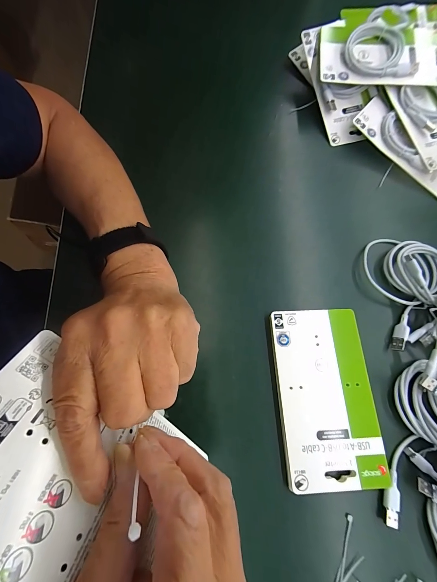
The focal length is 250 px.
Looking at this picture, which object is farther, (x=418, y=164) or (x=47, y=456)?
(x=418, y=164)

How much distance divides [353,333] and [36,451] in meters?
0.306

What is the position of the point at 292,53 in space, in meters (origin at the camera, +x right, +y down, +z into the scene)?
(0.117, -0.384, 0.411)

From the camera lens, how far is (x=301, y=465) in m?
0.260

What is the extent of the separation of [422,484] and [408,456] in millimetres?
23

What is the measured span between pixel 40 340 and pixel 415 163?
482mm

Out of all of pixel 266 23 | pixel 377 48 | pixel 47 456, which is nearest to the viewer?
pixel 47 456

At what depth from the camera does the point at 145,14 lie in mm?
617

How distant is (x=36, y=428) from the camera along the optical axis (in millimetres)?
127

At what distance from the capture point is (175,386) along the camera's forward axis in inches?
6.03

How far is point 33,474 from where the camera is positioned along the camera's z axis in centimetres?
12.1

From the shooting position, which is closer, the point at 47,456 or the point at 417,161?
the point at 47,456

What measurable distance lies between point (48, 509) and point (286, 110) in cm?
51.6

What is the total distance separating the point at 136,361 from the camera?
143mm

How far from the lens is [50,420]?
133mm

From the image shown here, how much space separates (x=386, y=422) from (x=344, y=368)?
3.06 inches

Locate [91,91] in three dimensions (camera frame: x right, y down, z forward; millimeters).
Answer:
(-256, -397, 486)

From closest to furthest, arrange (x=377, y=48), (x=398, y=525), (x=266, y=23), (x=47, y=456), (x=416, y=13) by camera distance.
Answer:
(x=47, y=456), (x=398, y=525), (x=377, y=48), (x=416, y=13), (x=266, y=23)

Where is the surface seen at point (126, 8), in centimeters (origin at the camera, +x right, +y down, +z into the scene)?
(-23.6, -71.7, 62.0)

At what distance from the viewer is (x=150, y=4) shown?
58.8 centimetres

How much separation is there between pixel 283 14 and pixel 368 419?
2.445 ft

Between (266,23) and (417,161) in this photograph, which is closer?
(417,161)

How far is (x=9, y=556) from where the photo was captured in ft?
0.351
